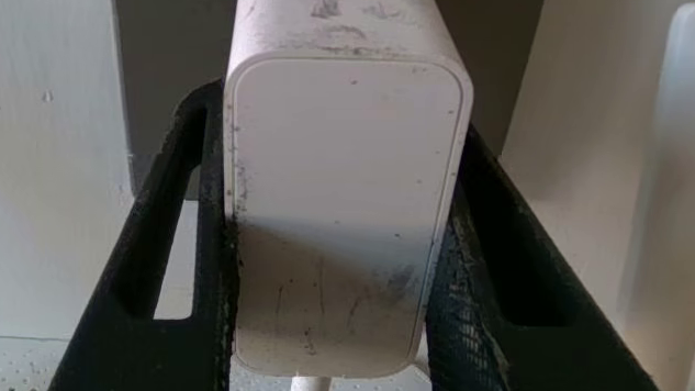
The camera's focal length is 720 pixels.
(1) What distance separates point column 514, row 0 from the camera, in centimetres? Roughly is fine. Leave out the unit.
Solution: 15
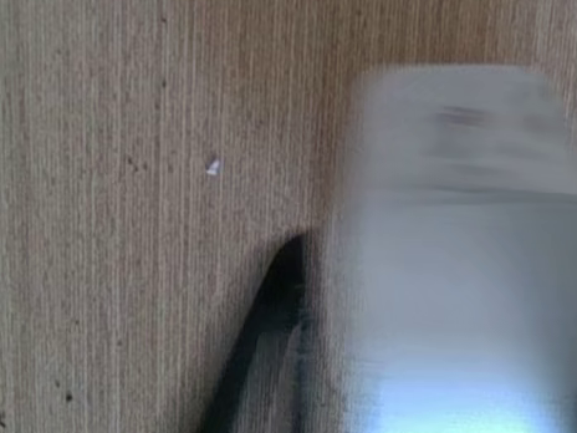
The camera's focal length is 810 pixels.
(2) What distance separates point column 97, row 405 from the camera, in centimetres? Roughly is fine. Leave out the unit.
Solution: 16
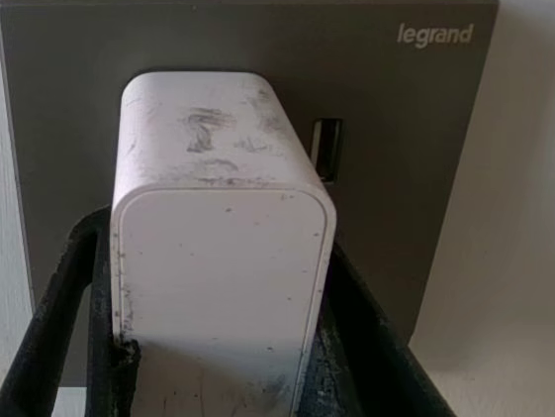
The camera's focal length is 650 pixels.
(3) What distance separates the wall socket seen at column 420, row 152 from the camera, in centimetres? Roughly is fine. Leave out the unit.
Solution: 14
